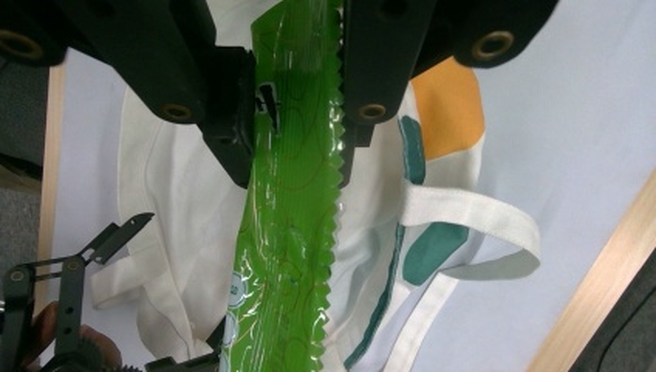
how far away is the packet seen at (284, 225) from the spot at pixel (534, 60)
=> 10.9 inches
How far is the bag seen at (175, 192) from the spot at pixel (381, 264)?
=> 6.7 inches
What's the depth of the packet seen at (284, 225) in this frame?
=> 3.2 inches
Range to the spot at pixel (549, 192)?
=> 11.8 inches
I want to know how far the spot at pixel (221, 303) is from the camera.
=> 12.0 inches
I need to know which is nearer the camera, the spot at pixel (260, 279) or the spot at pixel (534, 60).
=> The spot at pixel (260, 279)
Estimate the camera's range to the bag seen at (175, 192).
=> 10.7 inches
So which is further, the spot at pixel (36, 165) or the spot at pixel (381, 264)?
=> The spot at pixel (36, 165)
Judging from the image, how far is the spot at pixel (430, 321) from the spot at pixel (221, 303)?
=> 8.1 inches
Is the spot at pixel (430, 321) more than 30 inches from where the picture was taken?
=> Nope
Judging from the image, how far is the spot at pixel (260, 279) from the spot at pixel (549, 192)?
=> 11.9 inches
